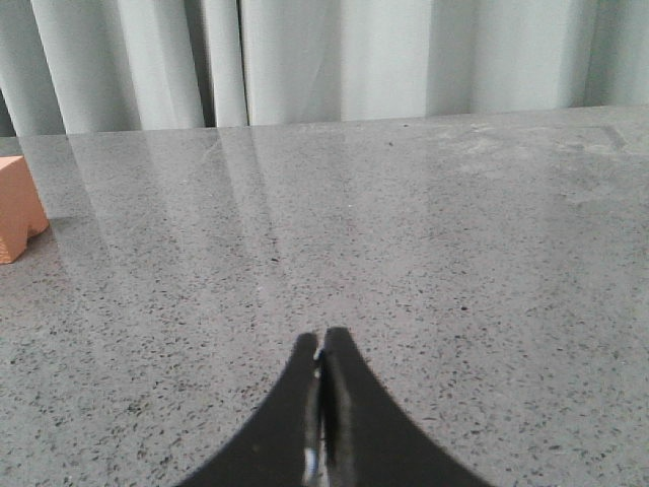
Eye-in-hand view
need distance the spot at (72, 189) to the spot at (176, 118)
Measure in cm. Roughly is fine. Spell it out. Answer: twenty-one centimetres
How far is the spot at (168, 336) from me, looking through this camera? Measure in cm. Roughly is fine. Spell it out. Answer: twenty-six centimetres
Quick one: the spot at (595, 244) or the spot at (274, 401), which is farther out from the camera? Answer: the spot at (595, 244)
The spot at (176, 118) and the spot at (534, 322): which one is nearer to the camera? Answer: the spot at (534, 322)
